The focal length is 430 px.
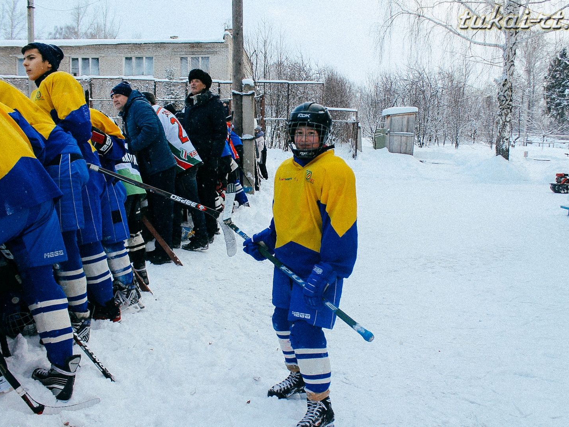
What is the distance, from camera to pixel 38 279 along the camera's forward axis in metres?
2.35

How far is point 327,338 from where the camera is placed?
12.0ft

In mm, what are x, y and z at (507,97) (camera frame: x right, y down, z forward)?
(9267, -4837, 17891)

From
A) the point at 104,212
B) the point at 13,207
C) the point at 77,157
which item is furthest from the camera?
the point at 104,212

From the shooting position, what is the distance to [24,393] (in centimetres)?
220

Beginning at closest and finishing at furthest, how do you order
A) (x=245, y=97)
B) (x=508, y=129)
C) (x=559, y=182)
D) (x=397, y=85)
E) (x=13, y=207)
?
(x=13, y=207)
(x=245, y=97)
(x=559, y=182)
(x=508, y=129)
(x=397, y=85)

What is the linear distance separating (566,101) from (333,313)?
41581 mm

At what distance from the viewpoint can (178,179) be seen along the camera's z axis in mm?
5609

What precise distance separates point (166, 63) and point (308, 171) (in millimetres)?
27986

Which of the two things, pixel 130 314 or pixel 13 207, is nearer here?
pixel 13 207

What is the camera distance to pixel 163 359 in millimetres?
3023

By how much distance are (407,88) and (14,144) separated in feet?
107

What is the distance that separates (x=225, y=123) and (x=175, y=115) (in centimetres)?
124

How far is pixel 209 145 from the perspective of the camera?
6.02 meters

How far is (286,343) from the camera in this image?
2738 mm

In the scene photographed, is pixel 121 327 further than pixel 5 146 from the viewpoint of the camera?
Yes

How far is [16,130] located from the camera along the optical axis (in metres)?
2.34

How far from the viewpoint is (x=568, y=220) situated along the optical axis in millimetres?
8618

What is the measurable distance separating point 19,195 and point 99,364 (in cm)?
118

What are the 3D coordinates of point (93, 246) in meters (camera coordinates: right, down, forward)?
(-1.44, 0.25, 3.24)

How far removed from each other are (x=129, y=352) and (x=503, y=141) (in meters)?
18.8

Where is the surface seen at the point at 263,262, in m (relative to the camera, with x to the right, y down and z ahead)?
(-0.28, 0.65, 5.73)
